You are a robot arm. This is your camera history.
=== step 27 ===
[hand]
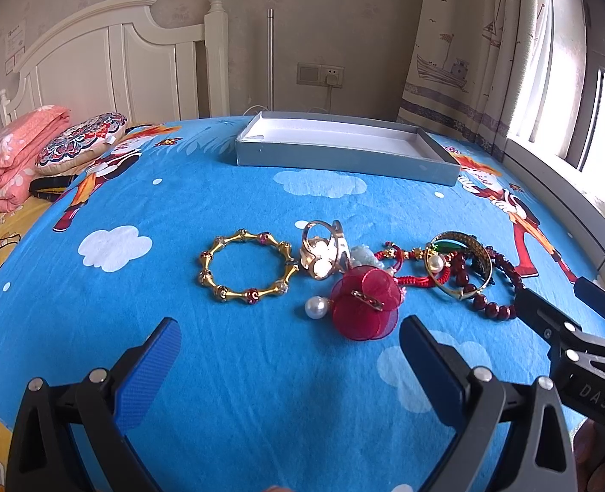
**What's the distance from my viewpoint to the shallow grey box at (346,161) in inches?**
About 11.6 inches.

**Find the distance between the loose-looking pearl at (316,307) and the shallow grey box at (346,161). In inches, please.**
About 7.9 inches.

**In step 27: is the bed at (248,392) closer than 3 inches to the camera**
No.

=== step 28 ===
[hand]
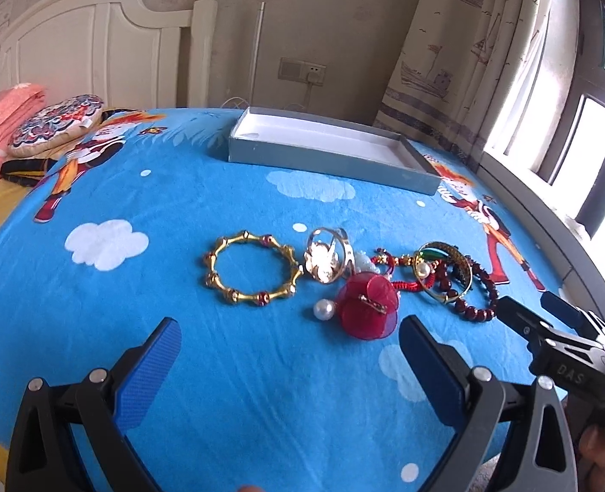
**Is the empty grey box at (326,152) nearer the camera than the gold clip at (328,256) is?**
No.

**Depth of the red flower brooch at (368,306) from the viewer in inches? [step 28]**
About 6.2 inches.

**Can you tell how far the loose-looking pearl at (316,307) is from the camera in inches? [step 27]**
About 5.9 inches.

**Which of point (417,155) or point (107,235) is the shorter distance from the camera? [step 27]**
Point (107,235).

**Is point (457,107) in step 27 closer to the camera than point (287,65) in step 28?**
Yes.

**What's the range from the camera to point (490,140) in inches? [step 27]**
About 18.3 inches.

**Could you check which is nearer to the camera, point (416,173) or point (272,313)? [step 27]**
Point (272,313).

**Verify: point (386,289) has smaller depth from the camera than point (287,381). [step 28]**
No.

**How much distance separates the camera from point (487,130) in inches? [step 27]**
About 18.3 inches.

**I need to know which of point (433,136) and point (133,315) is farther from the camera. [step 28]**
Point (433,136).

